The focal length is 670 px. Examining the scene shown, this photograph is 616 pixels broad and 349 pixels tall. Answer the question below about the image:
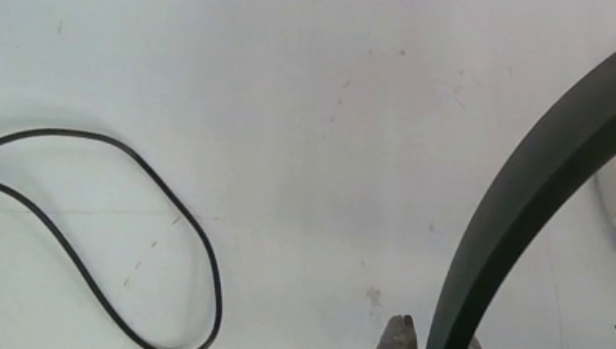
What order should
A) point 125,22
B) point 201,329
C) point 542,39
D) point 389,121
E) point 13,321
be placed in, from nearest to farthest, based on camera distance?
1. point 13,321
2. point 201,329
3. point 125,22
4. point 389,121
5. point 542,39

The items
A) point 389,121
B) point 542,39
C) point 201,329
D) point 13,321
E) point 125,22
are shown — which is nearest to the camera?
point 13,321

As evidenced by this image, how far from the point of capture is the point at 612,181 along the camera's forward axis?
52.8cm

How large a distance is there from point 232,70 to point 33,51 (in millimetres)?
111

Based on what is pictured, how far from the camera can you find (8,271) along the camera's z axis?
1.252 ft

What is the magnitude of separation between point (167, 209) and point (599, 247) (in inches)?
14.16

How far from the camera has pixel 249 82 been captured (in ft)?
1.516

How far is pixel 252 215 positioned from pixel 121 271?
84mm

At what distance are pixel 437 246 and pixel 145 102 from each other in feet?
0.712

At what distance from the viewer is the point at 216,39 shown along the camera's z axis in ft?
1.514

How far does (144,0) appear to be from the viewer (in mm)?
451

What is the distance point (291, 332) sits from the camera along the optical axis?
42.6 cm

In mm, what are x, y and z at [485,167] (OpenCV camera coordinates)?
(141, -6, 519)

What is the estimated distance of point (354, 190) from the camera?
46.9 centimetres

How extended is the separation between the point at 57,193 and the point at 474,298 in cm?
34.8

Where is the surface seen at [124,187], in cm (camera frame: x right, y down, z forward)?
(-10.3, 0.9, 41.5)

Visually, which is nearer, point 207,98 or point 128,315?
point 128,315

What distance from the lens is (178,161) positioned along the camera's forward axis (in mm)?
430

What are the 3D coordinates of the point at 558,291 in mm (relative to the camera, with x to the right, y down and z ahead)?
(205, 95, 515)

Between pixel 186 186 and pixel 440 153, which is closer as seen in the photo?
pixel 186 186

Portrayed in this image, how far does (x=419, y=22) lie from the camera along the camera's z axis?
0.530 meters

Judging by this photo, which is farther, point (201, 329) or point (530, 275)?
point (530, 275)

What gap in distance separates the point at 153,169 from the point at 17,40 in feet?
0.319
